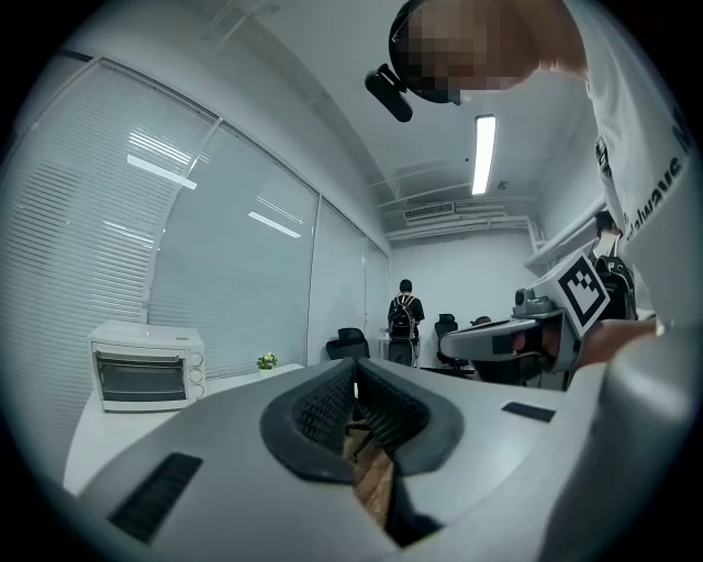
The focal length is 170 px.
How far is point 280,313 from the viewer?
1103mm

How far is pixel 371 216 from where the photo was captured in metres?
2.672

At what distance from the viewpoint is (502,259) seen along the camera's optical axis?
2.408m

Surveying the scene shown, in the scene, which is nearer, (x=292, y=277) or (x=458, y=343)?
(x=458, y=343)

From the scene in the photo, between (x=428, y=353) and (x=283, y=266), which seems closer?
(x=283, y=266)

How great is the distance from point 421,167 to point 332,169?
142.5 centimetres

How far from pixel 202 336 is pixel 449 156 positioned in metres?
3.234

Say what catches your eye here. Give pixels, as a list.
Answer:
- backpack [405, 318]

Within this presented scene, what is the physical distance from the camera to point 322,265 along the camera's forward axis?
1531 millimetres

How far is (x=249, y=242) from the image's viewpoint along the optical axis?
3.043ft

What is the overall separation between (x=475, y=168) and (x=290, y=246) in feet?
7.092

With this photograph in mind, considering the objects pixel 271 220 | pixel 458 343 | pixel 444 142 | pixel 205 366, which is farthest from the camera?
pixel 444 142

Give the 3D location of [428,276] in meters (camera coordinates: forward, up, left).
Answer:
(3.052, 0.069, -1.522)

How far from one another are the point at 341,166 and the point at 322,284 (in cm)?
160.9

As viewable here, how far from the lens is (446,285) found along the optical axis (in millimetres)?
2862

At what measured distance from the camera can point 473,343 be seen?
128 mm

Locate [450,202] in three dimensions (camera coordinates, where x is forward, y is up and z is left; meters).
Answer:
(2.330, 1.269, -1.638)

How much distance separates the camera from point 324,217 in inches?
63.26
